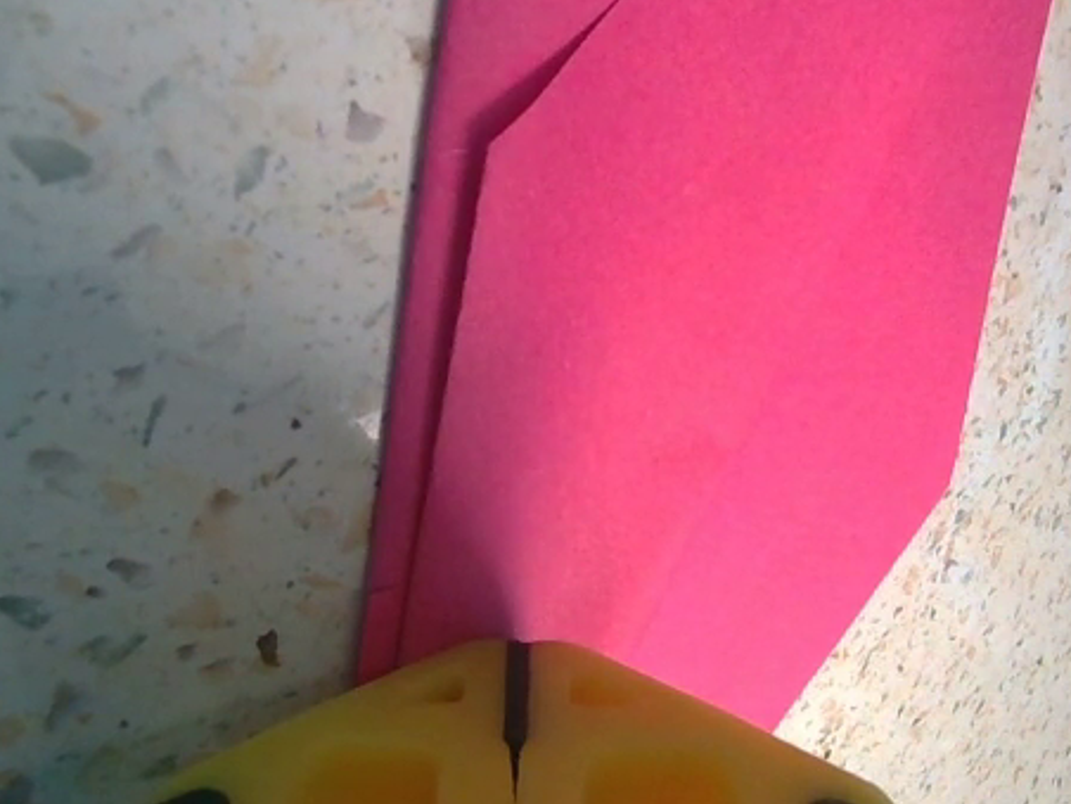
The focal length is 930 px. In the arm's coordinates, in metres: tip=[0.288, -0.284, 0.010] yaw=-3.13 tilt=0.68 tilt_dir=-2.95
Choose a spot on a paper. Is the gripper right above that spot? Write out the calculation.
Paper: at (740, 259)
Where the gripper would land: (503, 678)
Error right in the picture: about 0.029 m
Error up in the picture: about 0.040 m
Picture right, in the arm's axes = (cos(yaw), sin(yaw)) = (cos(-3.13), sin(-3.13)) = (-1.000, -0.012)
Picture up, in the arm's axes = (-sin(yaw), cos(yaw)) = (0.012, -1.000)
Move = error right * picture right + error up * picture up = 0.029 * (-1.000, -0.012) + 0.040 * (0.012, -1.000) = (-0.029, -0.040) m
Target = tip + move = (0.288, -0.284) + (-0.029, -0.040) = (0.259, -0.324) m
Length of the move = sqrt((-0.029)^2 + (-0.040)^2) = 0.049 m
Lined up (within 0.02 m)? 0.049 >= 0.02, so no
